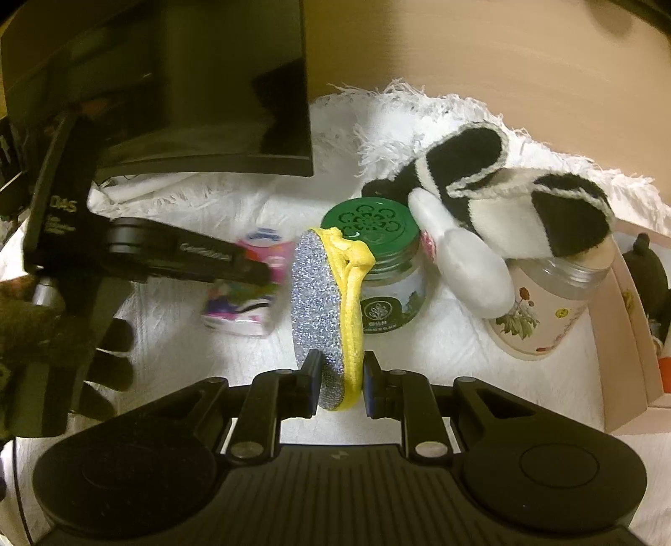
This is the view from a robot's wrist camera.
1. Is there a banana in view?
No
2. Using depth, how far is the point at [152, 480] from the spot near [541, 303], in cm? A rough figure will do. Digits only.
19
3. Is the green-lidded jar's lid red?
No, the lid is green
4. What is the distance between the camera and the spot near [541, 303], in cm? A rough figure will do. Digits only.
16
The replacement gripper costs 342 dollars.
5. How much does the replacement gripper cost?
342 dollars
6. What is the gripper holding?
A silver-grey sponge with yellow trim
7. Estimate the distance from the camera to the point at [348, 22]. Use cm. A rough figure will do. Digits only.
24
